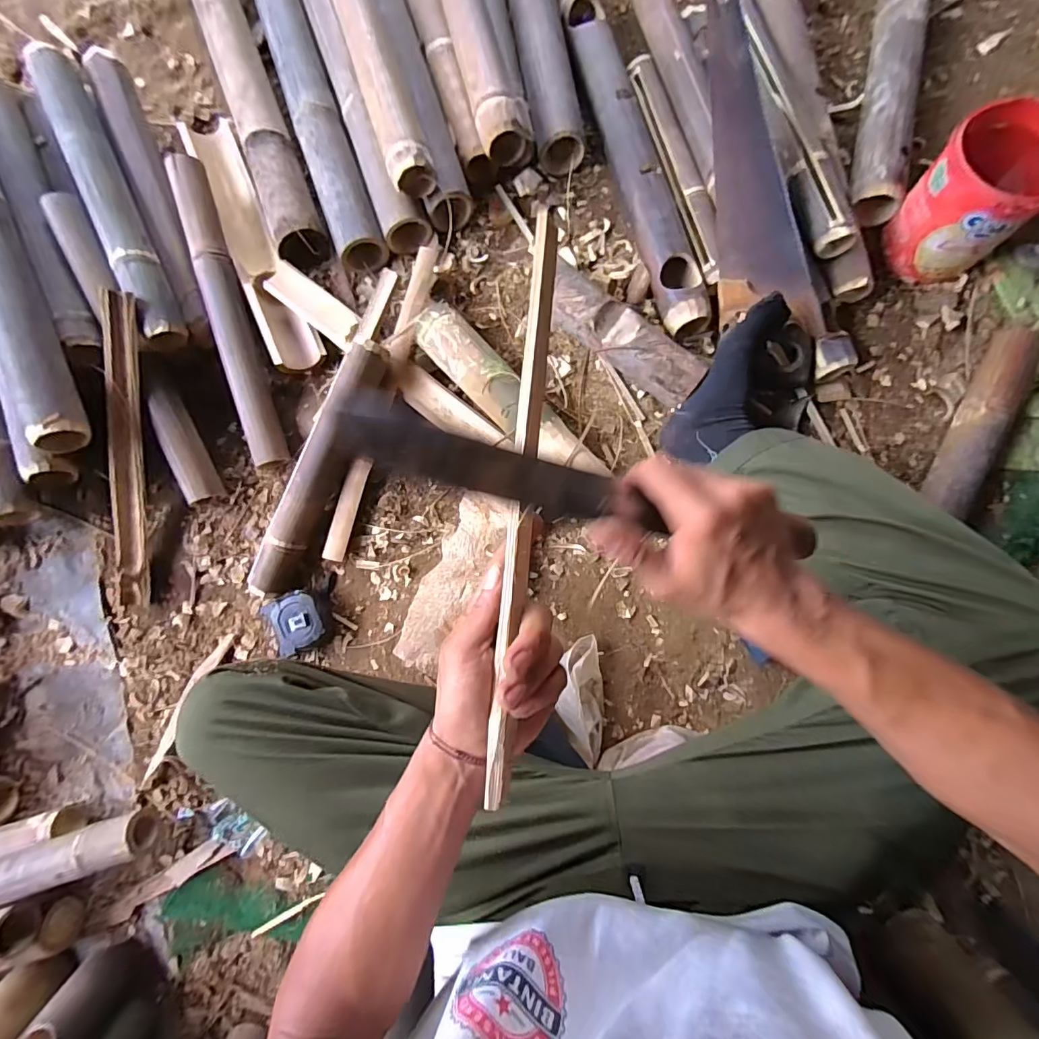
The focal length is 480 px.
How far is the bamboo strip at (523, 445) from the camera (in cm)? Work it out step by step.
Opposite edges: (549, 212), (492, 809)
Physical size ≈ 39.4 cm
Size in the image = sqrt((549 - 492)^2 + (809 - 212)^2) = 600 px
Depth = focal length * physical size / size in the image = 480 * 39.4 / 600 = 31.5 cm
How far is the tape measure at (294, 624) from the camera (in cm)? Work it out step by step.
Opposite edges: (286, 594), (308, 651)
Physical size ≈ 8.9 cm
Size in the image = sqrt((308 - 286)^2 + (651 - 594)^2) = 61 px
Depth = focal length * physical size / size in the image = 480 * 8.9 / 61 = 70.0 cm
